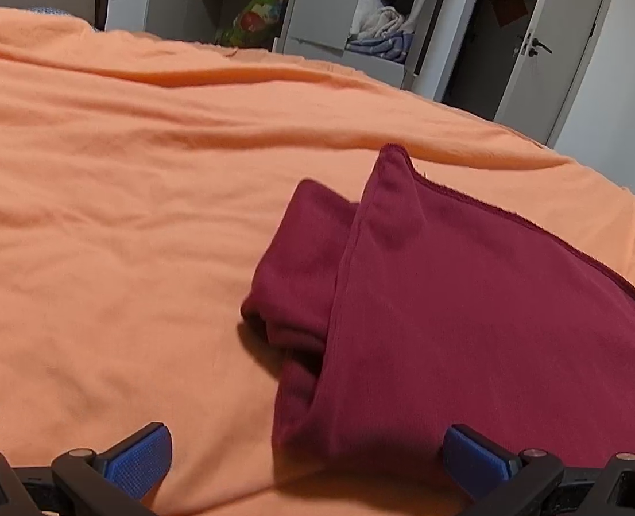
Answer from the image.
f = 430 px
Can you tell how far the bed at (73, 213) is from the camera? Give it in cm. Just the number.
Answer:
25.5
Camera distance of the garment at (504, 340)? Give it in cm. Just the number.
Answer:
23.8
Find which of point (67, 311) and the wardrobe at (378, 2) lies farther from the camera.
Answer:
wardrobe at (378, 2)
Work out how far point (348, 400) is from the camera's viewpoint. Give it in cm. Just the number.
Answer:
17.0
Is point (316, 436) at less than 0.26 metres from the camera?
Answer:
Yes.
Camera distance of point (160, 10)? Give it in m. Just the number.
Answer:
2.479
